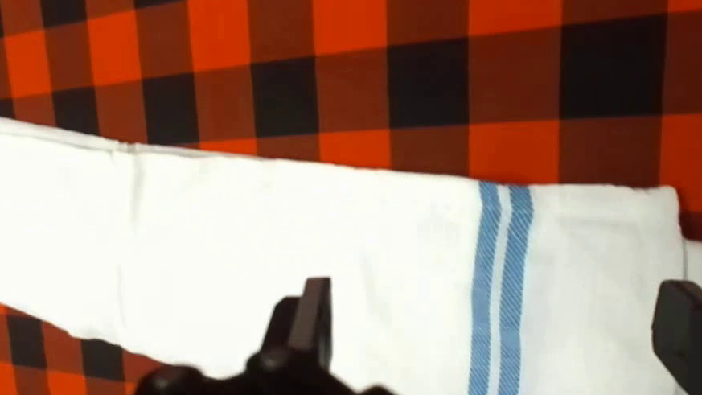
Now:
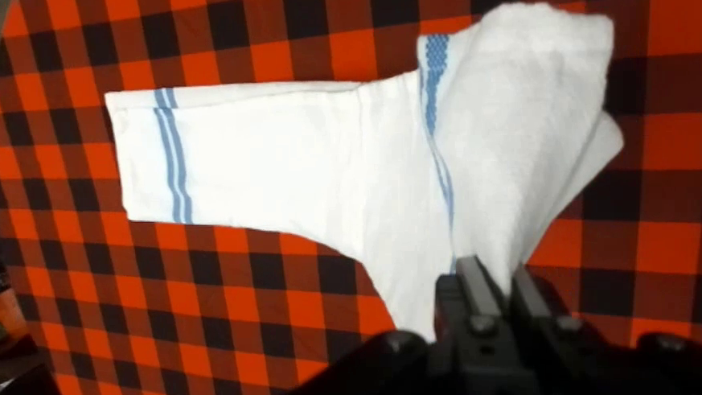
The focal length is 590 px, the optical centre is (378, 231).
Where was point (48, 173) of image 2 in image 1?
out of view
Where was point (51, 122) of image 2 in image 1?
out of view
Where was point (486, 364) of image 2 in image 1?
on the gripper
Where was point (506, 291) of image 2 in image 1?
on the gripper
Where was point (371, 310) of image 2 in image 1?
out of view
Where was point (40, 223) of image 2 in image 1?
out of view
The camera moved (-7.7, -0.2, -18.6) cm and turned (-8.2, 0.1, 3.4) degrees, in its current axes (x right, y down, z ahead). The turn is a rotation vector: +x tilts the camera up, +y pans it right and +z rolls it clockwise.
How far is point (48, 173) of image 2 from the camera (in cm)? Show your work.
In image 1: out of view, so can't triangulate
Depth ≈ 70.0 cm
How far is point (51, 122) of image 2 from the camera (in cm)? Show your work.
In image 1: out of view, so can't triangulate
Depth ≈ 66.8 cm
